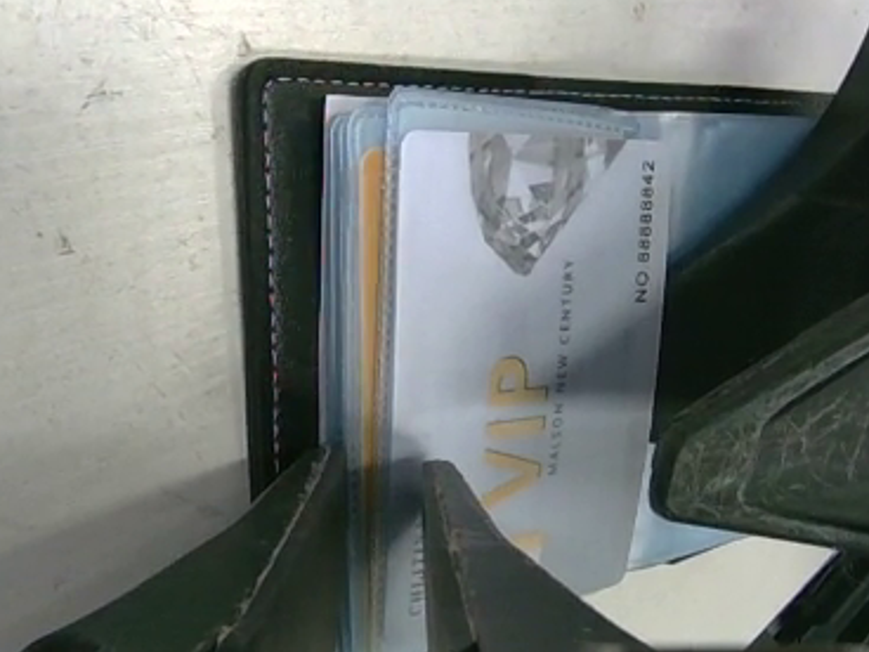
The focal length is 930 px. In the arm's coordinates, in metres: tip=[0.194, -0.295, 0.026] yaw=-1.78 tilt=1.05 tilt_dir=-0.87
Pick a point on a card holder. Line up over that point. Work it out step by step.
Card holder: at (277, 93)
Going straight down, the gripper lands at: (379, 476)
Gap right in the picture: about -0.016 m
Gap up in the picture: about 0.059 m
Picture right, in the arm's axes = (cos(yaw), sin(yaw)) = (cos(-1.78), sin(-1.78)) = (-0.208, -0.978)
Picture up, in the arm's axes = (-sin(yaw), cos(yaw)) = (0.978, -0.208)
Move = gap right * picture right + gap up * picture up = -0.016 * (-0.208, -0.978) + 0.059 * (0.978, -0.208) = (0.061, 0.003) m
New position = tip + move = (0.194, -0.295) + (0.061, 0.003) = (0.255, -0.292) m
Distance to move = sqrt(0.061^2 + 0.003^2) = 0.061 m
Already lined up (within 0.02 m)? 0.061 >= 0.02, so no
